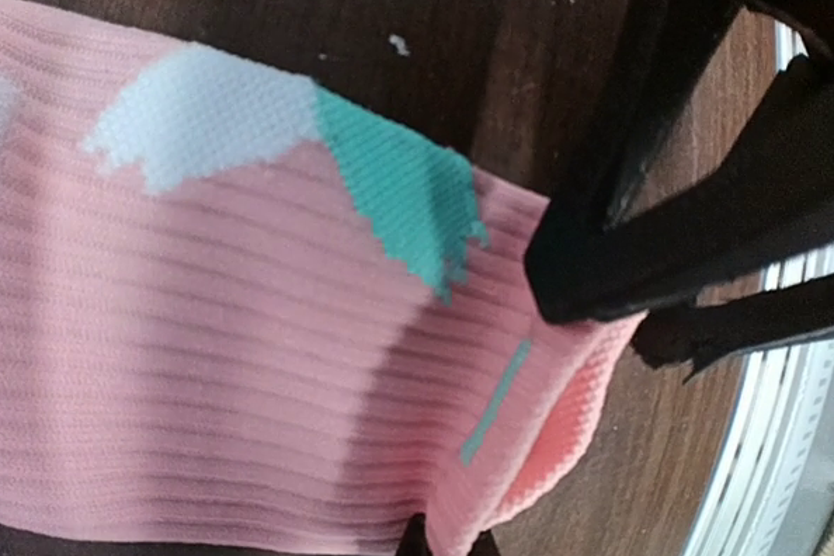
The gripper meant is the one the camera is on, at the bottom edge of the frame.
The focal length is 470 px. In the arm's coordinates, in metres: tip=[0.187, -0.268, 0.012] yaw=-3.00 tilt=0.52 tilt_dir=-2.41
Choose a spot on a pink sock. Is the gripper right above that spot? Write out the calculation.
Pink sock: at (237, 350)
Going straight down, the gripper lands at: (428, 512)
Offset right in the picture ≈ -0.037 m
Offset up in the picture ≈ 0.045 m
Picture right, in the arm's axes = (cos(yaw), sin(yaw)) = (cos(-3.00), sin(-3.00)) = (-0.990, -0.141)
Picture up, in the arm's axes = (-sin(yaw), cos(yaw)) = (0.141, -0.990)
Move = offset right × picture right + offset up × picture up = -0.037 × (-0.990, -0.141) + 0.045 × (0.141, -0.990) = (0.043, -0.039) m
Goal = tip + move = (0.187, -0.268) + (0.043, -0.039) = (0.230, -0.307) m
Distance to move = √(0.043² + (-0.039)²) = 0.058 m
Lined up (within 0.02 m)? 0.058 ≥ 0.02, so no
